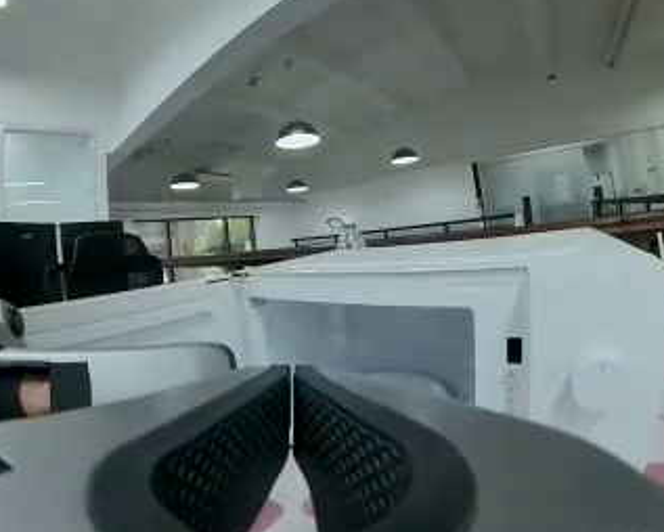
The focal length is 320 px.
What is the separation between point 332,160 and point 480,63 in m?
3.306

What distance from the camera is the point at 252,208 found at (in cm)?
623.0

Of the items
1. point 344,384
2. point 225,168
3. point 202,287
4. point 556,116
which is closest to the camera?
point 344,384

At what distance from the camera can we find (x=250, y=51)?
149.9 cm

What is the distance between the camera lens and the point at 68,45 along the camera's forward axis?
2156 millimetres

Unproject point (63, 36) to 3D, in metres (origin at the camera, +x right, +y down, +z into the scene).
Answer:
(-2.826, -2.362, 2.100)

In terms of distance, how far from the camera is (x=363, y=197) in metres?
6.333

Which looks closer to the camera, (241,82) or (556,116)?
(241,82)

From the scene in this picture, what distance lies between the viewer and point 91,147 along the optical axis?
256.5cm

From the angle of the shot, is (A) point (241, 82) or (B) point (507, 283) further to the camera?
(A) point (241, 82)

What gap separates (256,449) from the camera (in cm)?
9.2

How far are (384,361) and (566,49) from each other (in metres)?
4.860

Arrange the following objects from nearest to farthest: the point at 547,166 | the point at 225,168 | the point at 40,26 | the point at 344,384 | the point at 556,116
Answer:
the point at 344,384, the point at 40,26, the point at 556,116, the point at 547,166, the point at 225,168

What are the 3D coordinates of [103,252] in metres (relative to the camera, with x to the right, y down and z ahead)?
(-0.912, -0.031, 1.082)

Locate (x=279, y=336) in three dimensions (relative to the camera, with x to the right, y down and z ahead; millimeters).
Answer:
(-79, 109, 483)

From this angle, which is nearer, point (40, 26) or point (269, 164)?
point (40, 26)

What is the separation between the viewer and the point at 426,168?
18.580 feet

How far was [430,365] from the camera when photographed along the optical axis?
550mm

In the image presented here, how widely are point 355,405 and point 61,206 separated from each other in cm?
359.0

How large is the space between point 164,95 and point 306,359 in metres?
2.276

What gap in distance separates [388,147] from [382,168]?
1.347 ft

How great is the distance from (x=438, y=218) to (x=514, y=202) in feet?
4.514

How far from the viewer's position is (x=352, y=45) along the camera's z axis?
3083 mm
